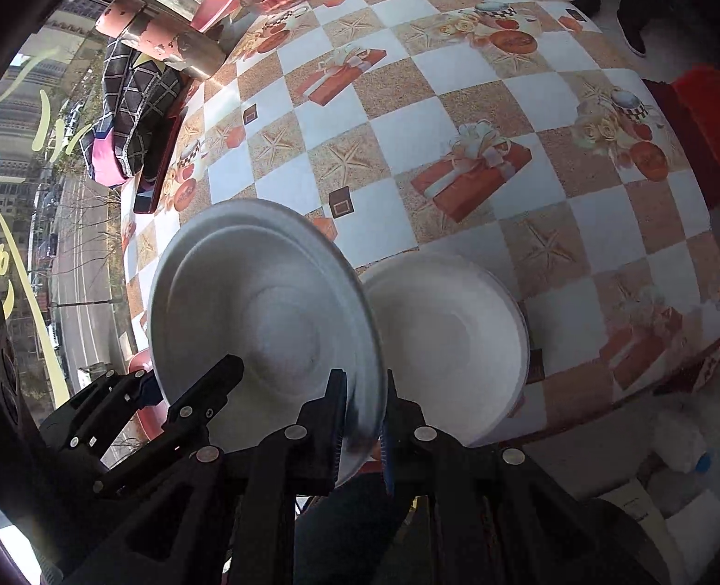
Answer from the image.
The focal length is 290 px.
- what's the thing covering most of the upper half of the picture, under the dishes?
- It's a table with a checkered, starfish-patterned tablecloth.
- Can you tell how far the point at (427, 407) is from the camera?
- 196 mm
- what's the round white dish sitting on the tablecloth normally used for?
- holding or serving food
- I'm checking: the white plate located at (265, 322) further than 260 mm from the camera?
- no
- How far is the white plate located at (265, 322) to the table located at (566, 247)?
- 214 mm
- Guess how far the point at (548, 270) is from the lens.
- 174 mm
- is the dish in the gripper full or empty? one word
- Empty
